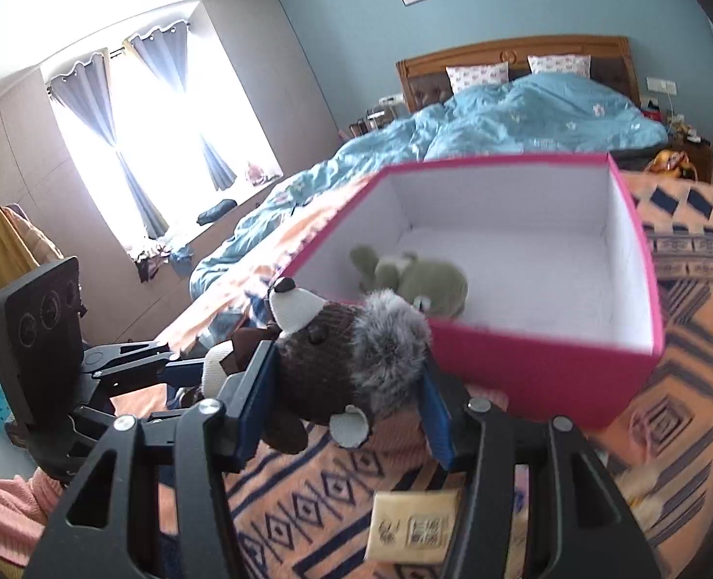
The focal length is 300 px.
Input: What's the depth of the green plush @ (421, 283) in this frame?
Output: 25.3 cm, roughly.
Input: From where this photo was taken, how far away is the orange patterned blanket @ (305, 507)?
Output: About 19.1 cm from the camera.
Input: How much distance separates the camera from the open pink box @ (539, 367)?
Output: The open pink box @ (539, 367) sits about 13.6 cm away.
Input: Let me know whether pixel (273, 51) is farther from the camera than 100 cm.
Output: Yes.
